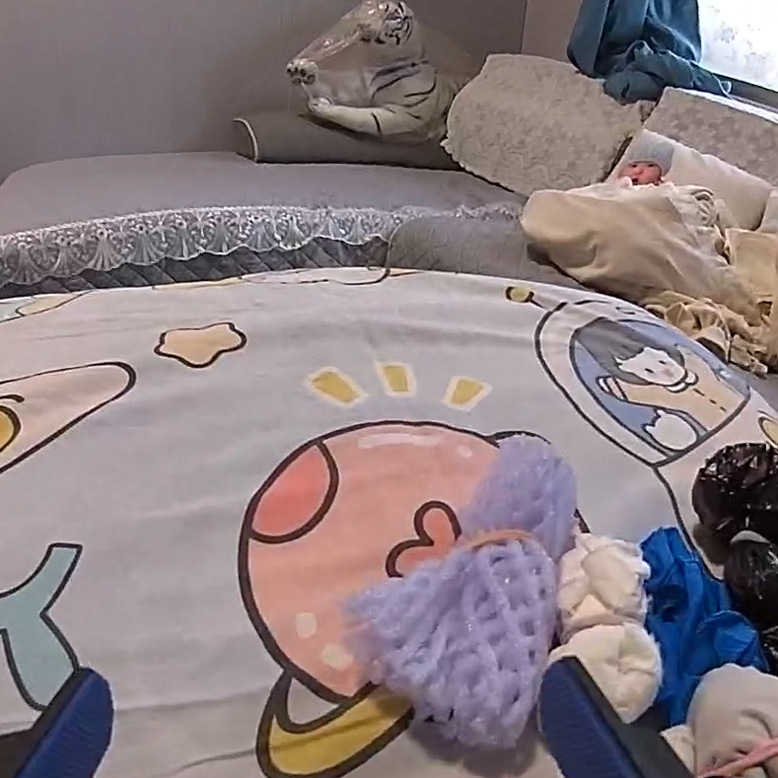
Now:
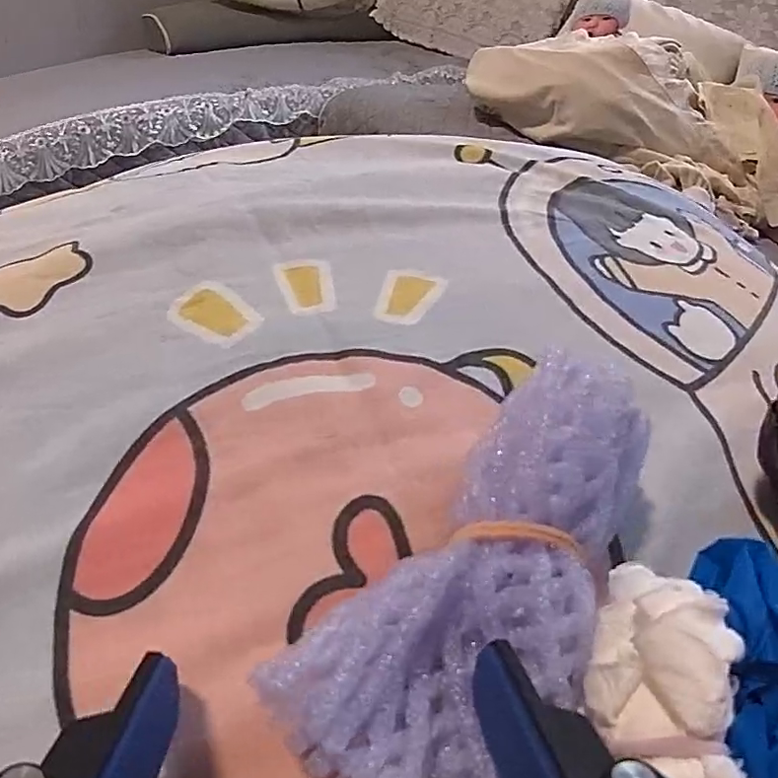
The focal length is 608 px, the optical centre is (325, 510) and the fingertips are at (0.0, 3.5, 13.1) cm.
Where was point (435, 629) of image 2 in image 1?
[456, 588]
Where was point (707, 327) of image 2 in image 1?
[676, 428]
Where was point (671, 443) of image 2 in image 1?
[630, 494]
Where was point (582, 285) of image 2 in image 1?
[587, 396]
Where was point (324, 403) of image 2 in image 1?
[409, 449]
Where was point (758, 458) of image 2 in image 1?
[692, 505]
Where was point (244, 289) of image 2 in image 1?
[354, 375]
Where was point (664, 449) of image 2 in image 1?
[623, 496]
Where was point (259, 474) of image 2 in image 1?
[369, 482]
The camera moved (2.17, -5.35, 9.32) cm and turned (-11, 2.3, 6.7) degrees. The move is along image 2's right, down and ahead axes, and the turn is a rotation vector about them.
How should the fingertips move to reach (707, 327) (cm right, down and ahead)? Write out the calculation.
Match in image 1: (676, 428)
Lens distortion: too large to triangulate
Depth ~ 21.8 cm
Right of the camera ~ 16.6 cm
Down from the camera ~ -7.9 cm
Offset = (right, down, depth) - fingertips = (16.6, -7.9, 21.8) - (0.0, 3.5, 13.1) = (16.6, -11.4, 8.7) cm
Would closing now pinch that exact spot? no
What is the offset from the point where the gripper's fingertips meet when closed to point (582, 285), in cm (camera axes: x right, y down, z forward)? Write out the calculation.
Match in image 1: (587, 396)
Lens distortion: too large to triangulate
Depth ~ 23.1 cm
Right of the camera ~ 11.0 cm
Down from the camera ~ -9.6 cm
Offset = (right, down, depth) - fingertips = (11.0, -9.6, 23.1) - (0.0, 3.5, 13.1) = (11.0, -13.1, 10.0) cm
Would closing now pinch that exact spot? no
